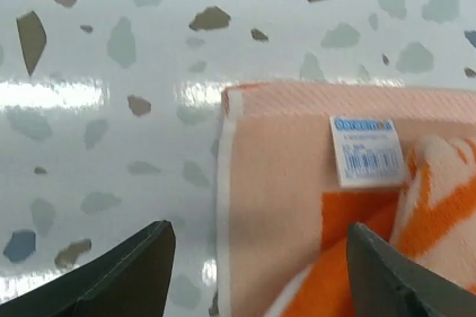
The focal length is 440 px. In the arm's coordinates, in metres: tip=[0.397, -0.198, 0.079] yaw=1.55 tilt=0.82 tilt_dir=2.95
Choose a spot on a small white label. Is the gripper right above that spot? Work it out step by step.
Small white label: at (369, 155)
Where the gripper would land: (238, 204)
Offset right in the picture ≈ 0.068 m
Offset up in the picture ≈ 0.024 m
Picture right, in the arm's axes = (cos(yaw), sin(yaw)) = (cos(1.55), sin(1.55)) = (0.021, 1.000)
Picture up, in the arm's axes = (-sin(yaw), cos(yaw)) = (-1.000, 0.021)
Move = offset right × picture right + offset up × picture up = 0.068 × (0.021, 1.000) + 0.024 × (-1.000, 0.021) = (-0.023, 0.069) m
Goal = tip + move = (0.397, -0.198) + (-0.023, 0.069) = (0.374, -0.129) m
Length of the move = √((-0.023)² + 0.069²) = 0.073 m
Lined up (within 0.02 m)? 0.073 ≥ 0.02, so no
